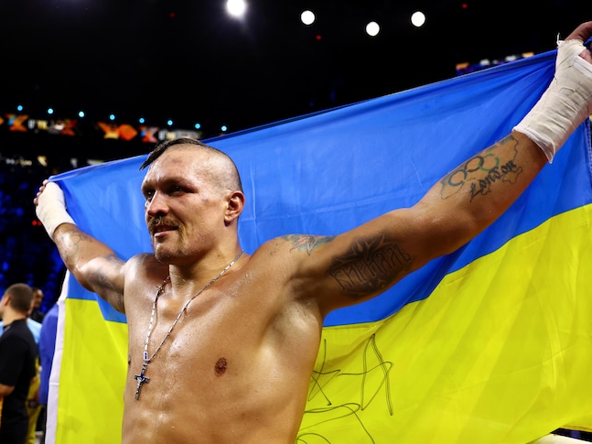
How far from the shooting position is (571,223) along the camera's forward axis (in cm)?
164

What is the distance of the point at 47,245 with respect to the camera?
9.01 m

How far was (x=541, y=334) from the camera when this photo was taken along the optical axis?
1620 millimetres

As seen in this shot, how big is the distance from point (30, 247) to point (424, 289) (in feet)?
27.0

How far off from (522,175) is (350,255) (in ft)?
1.40

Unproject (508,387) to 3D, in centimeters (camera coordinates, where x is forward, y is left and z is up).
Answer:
(163, -54, -42)

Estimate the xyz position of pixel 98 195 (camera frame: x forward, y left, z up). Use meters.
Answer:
(2.48, 0.77, 0.10)

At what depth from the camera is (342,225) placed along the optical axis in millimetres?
1957

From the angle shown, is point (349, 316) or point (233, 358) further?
point (349, 316)

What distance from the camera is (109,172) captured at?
2.48 metres

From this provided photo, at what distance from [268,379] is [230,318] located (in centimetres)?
18

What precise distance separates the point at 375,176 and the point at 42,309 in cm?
799

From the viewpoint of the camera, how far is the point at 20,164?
9101 millimetres

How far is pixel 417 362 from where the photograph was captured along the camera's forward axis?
174 cm

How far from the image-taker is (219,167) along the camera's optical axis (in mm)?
1809

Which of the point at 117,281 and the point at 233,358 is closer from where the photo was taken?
the point at 233,358

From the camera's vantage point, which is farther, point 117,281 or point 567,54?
point 117,281

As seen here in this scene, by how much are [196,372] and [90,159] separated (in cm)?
781

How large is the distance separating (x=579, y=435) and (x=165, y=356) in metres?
4.43

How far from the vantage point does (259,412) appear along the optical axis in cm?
146

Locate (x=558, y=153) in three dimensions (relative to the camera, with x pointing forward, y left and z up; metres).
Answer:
(1.69, -0.70, 0.18)
